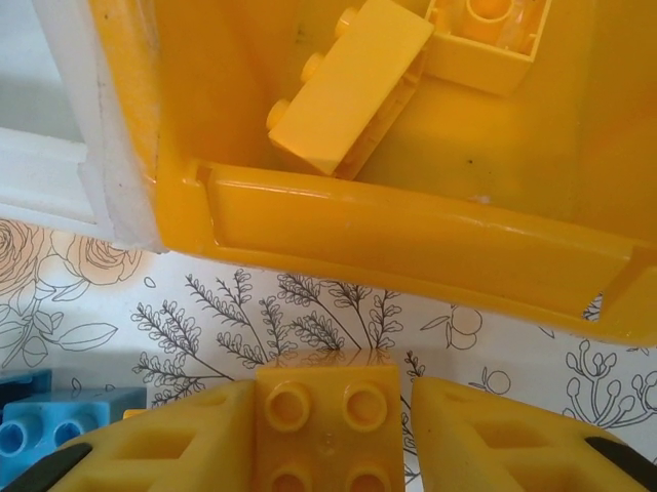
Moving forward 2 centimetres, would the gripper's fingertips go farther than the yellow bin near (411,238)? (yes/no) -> yes
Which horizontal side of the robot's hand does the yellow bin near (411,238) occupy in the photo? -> right
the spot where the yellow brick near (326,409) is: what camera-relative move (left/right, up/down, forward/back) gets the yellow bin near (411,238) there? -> 1.8 centimetres left, 3.6 centimetres down, 0.2 centimetres back
